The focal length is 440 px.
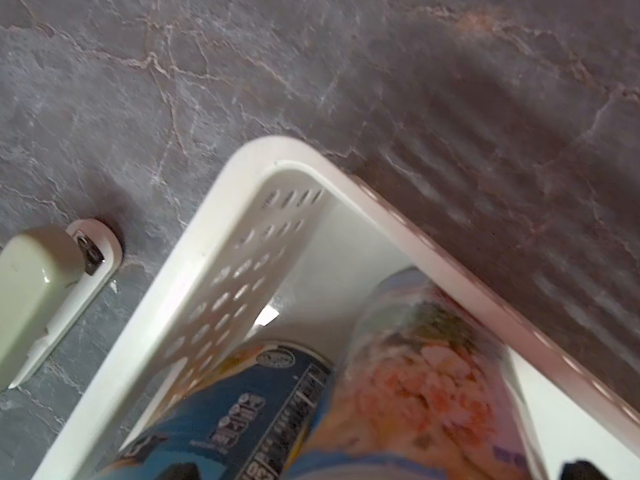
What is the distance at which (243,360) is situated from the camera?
0.195 metres

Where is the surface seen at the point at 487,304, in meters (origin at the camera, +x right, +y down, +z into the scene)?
(0.045, 0.016, 0.114)

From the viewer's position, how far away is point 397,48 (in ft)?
0.623

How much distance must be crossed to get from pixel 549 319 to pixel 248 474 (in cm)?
13.6

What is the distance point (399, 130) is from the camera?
0.194 m

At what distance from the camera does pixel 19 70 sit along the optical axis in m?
0.246

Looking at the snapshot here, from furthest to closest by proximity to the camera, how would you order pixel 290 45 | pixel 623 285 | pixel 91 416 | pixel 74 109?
pixel 74 109, pixel 290 45, pixel 623 285, pixel 91 416

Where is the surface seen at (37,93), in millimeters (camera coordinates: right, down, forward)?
(-141, -70, 245)

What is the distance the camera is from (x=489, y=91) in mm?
181

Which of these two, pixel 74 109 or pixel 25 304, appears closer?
pixel 25 304

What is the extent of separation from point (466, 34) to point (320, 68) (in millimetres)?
65

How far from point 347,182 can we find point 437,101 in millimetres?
91

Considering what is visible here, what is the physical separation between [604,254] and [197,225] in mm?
162

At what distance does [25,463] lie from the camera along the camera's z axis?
0.281 metres

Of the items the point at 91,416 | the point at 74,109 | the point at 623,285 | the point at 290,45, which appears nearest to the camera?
the point at 91,416

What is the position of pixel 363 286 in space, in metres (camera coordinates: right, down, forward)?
(0.022, 0.020, 0.206)

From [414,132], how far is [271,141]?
0.293 feet

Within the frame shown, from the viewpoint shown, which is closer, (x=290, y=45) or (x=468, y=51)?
(x=468, y=51)

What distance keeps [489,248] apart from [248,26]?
14.4cm

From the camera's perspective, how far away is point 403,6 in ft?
0.614

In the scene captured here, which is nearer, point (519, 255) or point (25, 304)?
point (519, 255)

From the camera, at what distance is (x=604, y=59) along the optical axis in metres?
0.167

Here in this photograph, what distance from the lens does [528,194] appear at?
0.182 metres
